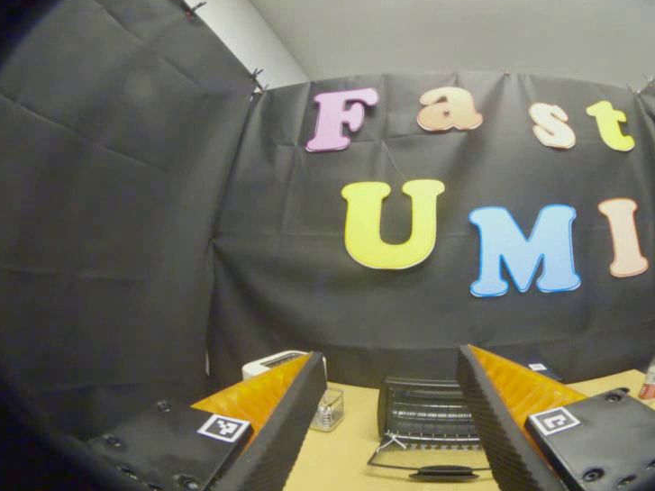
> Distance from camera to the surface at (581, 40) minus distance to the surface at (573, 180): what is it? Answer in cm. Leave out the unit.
29.1
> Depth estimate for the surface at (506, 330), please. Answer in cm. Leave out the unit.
71.1
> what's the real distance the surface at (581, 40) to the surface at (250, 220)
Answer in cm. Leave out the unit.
284.6
